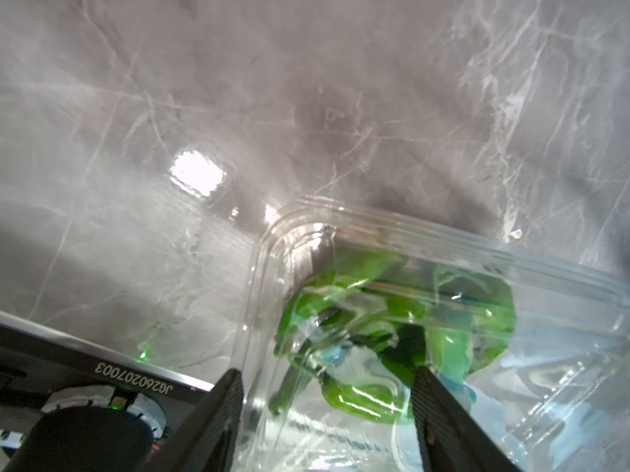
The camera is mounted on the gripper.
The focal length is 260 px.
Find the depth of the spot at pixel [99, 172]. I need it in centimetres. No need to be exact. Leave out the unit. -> 12
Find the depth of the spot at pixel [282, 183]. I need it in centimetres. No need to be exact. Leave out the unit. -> 12
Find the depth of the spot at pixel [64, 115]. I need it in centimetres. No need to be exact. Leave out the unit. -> 11
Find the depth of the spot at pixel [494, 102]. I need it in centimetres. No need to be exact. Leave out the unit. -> 12
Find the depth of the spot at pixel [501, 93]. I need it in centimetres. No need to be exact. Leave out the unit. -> 11
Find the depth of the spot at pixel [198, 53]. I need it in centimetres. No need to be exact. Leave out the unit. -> 10
